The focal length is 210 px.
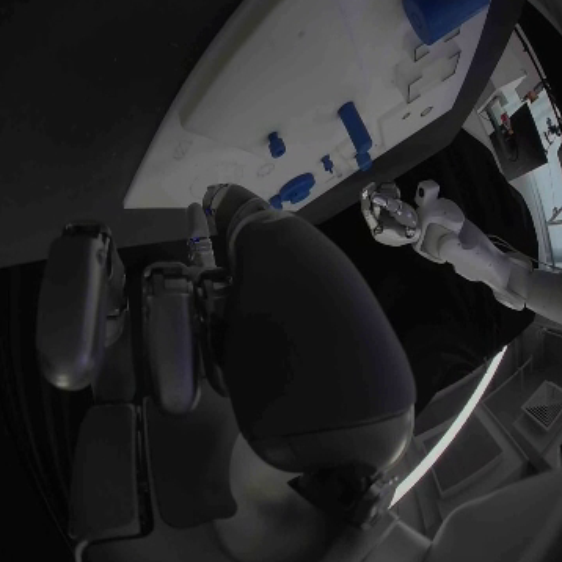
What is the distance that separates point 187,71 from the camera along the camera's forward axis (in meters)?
0.09

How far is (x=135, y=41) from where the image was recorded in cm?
5.7

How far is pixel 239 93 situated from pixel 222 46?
25 millimetres

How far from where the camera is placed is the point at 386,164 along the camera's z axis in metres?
0.47

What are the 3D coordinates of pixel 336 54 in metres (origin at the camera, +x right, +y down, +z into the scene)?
(0.040, -0.113, 0.100)

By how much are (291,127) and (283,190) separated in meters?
0.16

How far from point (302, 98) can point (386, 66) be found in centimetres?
10.2

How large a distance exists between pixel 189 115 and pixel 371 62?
0.16 m

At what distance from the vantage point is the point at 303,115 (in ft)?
0.48

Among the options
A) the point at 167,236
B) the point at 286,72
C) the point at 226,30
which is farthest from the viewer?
the point at 167,236

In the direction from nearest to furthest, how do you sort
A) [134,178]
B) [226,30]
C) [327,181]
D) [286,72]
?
[226,30], [286,72], [134,178], [327,181]

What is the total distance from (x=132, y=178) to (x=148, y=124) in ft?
0.18

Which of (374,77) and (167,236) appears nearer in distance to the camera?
(374,77)

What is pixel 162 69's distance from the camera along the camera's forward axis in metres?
0.08

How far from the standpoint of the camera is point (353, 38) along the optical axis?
10.4 centimetres

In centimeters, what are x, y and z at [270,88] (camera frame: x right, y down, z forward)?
(-0.4, -9.4, 10.7)

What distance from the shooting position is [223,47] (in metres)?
0.08

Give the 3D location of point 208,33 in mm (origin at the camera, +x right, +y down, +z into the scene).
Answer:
(-35, -104, 74)

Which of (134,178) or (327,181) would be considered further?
(327,181)

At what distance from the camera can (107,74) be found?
0.06 meters

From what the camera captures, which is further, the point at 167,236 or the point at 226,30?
the point at 167,236

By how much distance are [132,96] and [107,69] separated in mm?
22

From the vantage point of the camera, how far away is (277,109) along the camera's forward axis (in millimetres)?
127
